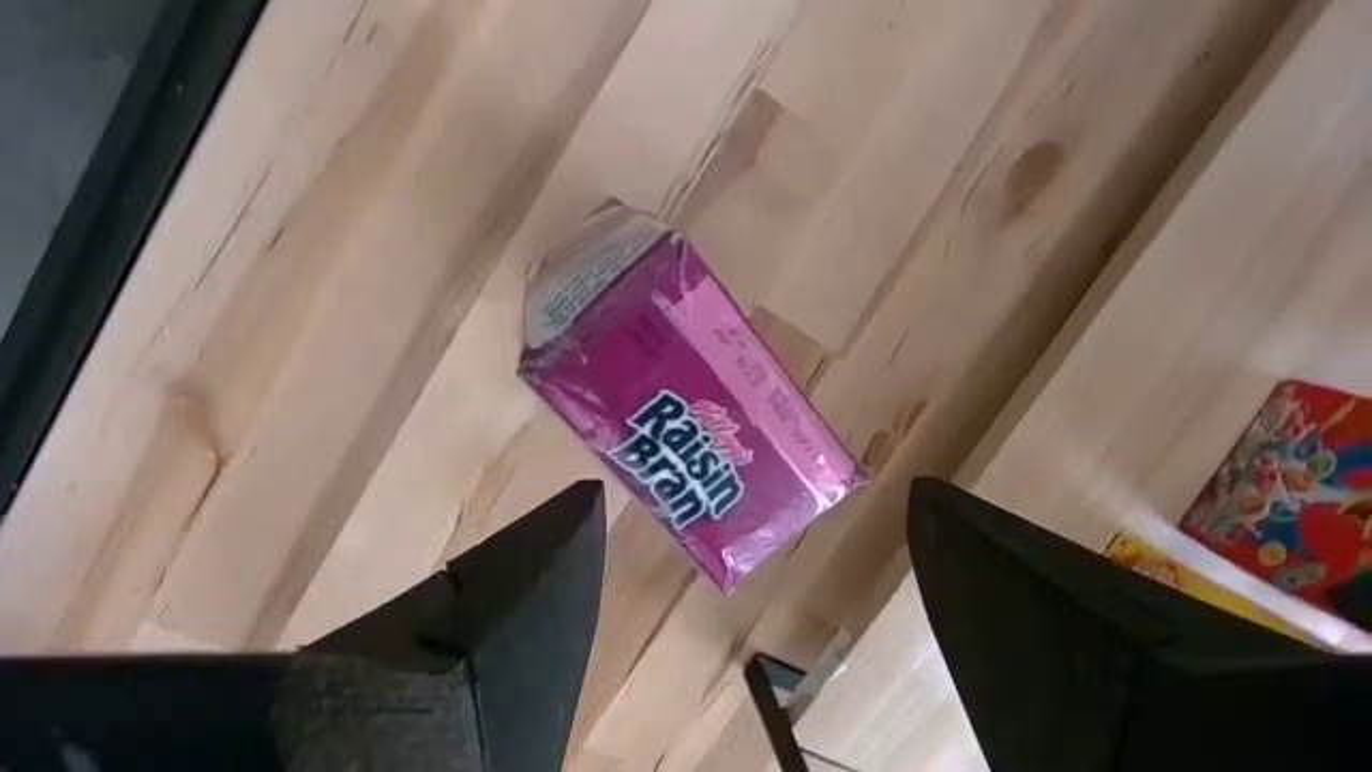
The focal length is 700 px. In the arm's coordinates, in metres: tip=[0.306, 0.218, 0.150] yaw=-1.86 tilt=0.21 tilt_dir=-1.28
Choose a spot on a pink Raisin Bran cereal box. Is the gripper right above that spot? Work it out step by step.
Pink Raisin Bran cereal box: at (687, 438)
Spot straight below the gripper: (721, 439)
Gap right in the image ~ -0.007 m
Gap up in the image ~ 0.001 m
Image right, in the arm's axes = (cos(yaw), sin(yaw)) = (cos(-1.86), sin(-1.86)) = (-0.285, -0.958)
Image up, in the arm's axes = (-sin(yaw), cos(yaw)) = (0.958, -0.285)
Move = gap right * image right + gap up * image up = -0.007 * (-0.285, -0.958) + 0.001 * (0.958, -0.285) = (0.003, 0.006) m
New position = tip + move = (0.306, 0.218) + (0.003, 0.006) = (0.309, 0.224) m
Length of the move = sqrt(0.003**2 + 0.006**2) = 0.007 m
Lined up (within 0.02 m)? 0.007 < 0.02, so yes
